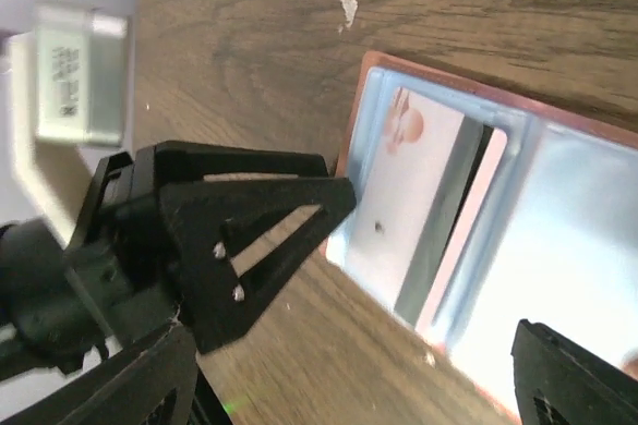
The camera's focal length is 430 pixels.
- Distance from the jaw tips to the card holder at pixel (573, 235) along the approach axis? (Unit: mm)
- 36mm
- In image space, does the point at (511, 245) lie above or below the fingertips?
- Above
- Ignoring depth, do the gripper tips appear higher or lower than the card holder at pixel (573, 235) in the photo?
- Lower
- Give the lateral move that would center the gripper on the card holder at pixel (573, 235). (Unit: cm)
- Right 6.4cm
